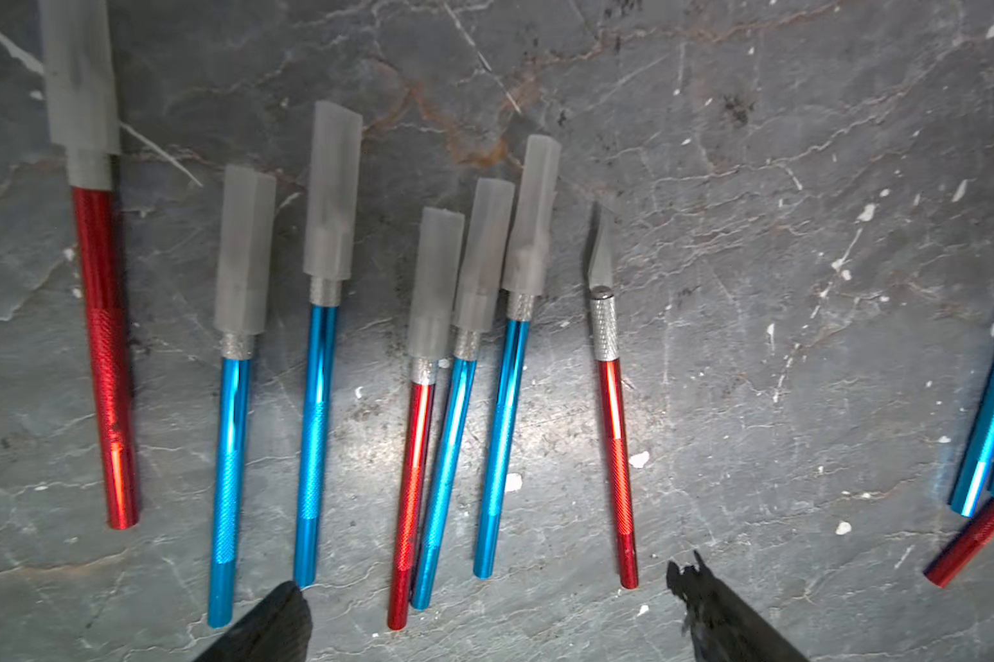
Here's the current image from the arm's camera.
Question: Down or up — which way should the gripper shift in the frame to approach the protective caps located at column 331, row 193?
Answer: up

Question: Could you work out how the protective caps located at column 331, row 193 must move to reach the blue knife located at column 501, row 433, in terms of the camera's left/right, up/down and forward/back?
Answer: right: 44 millimeters, down: 63 millimeters, forward: 34 millimeters

